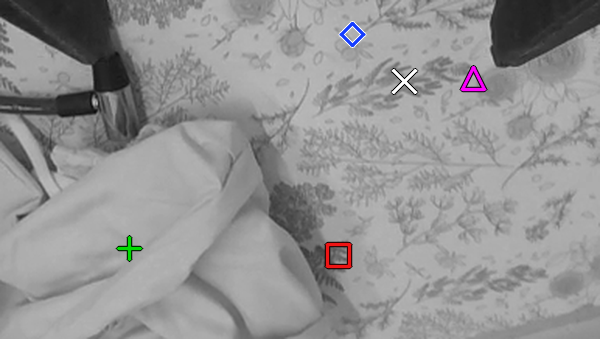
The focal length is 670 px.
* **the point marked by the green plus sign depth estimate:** 46.7 cm.
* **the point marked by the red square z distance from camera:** 55.0 cm.
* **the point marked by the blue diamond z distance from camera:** 44.1 cm.
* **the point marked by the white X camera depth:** 45.9 cm.
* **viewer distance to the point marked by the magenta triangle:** 45.6 cm.
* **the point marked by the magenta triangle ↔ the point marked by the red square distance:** 18.4 cm.
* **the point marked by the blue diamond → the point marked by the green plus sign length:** 21.1 cm.
